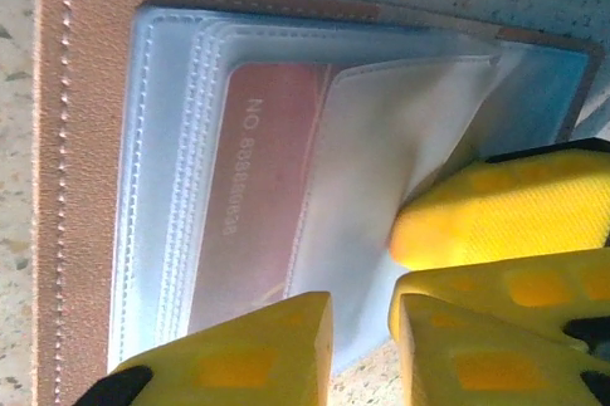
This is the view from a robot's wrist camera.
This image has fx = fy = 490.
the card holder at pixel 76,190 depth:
83mm
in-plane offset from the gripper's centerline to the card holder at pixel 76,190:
Left 50mm; up 27mm
